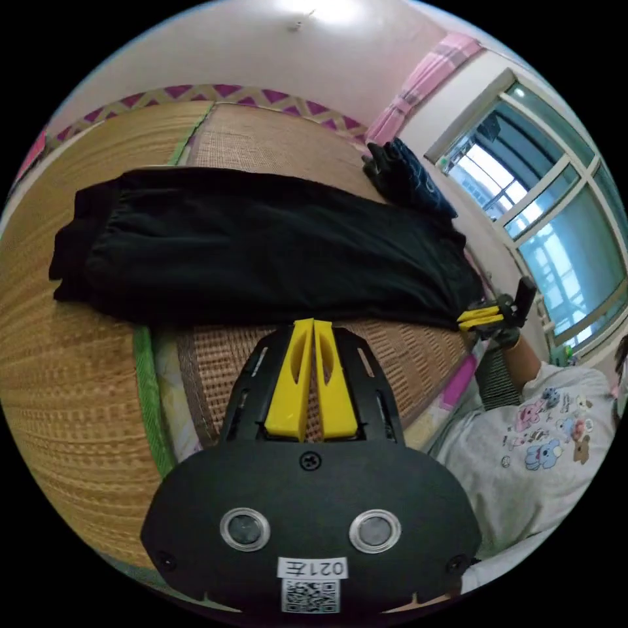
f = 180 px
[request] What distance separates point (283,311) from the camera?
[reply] Approximately 0.183 m.
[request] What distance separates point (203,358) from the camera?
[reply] Approximately 0.133 m.
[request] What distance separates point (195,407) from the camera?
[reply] Approximately 0.113 m.
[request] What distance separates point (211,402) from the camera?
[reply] Approximately 0.121 m.
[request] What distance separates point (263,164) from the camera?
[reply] Approximately 0.306 m.
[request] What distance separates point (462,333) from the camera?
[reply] Approximately 0.369 m.
